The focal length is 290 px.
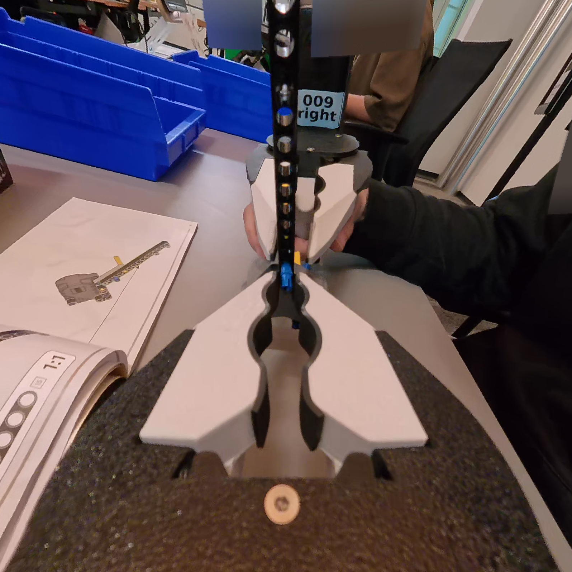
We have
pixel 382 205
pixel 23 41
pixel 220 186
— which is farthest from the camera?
pixel 23 41

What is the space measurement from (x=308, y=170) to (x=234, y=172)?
0.882 ft

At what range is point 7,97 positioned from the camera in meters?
0.322

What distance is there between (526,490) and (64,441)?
0.274 meters

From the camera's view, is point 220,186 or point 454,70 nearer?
point 220,186

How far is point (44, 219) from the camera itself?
0.271 meters

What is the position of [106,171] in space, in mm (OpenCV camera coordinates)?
(-224, -142, 373)

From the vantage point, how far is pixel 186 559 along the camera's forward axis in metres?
0.041

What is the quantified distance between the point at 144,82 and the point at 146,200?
0.872 ft

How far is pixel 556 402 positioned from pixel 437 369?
93 millimetres

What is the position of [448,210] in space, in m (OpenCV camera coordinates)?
(0.186, -0.084, 0.336)

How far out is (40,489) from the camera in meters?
0.111

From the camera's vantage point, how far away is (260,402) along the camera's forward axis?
0.071 meters

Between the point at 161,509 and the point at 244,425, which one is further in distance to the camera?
the point at 244,425

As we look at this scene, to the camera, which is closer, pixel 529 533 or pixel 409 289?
pixel 529 533

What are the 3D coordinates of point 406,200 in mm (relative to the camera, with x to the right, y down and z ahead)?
(132, -92, 324)

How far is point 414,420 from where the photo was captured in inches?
2.60

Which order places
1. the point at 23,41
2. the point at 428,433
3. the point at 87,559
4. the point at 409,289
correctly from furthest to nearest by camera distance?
the point at 23,41, the point at 409,289, the point at 428,433, the point at 87,559

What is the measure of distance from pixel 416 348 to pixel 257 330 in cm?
21.6

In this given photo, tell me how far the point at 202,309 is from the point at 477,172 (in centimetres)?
396.3

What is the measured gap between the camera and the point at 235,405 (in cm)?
6.9

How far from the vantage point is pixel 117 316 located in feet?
0.686

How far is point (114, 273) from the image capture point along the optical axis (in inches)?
9.48
